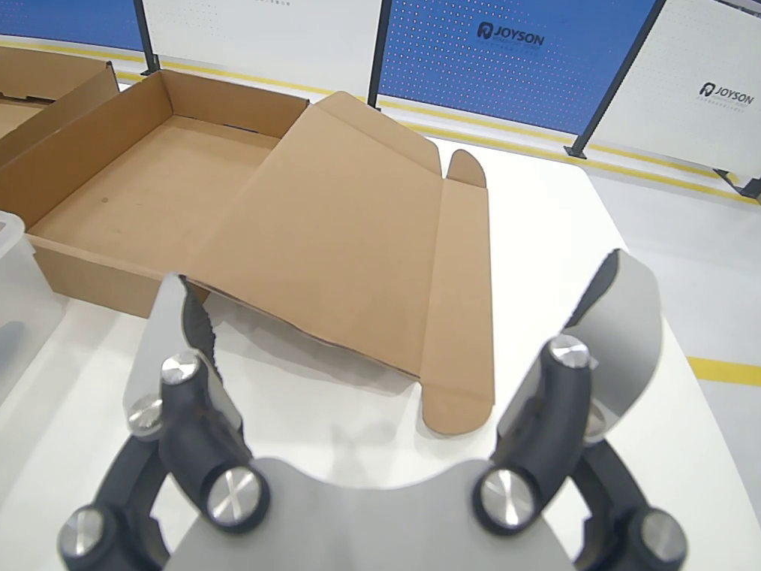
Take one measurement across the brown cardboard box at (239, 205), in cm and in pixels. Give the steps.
Actual span: about 48.3 cm
Edge pixels: (50, 136), (490, 298)
Span in the image = sqrt((490 - 50)^2 + (298 - 136)^2) = 469 px
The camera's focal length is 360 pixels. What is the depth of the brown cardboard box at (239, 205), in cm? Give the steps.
Distance = focal length * actual span / span in the image = 360 * 48.3 / 469 = 37.1 cm
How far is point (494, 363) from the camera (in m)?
0.324
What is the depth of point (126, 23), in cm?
215.7
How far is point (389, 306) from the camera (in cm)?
31.8
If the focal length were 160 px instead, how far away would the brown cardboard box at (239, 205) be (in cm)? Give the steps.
Distance = focal length * actual span / span in the image = 160 * 48.3 / 469 = 16.5 cm
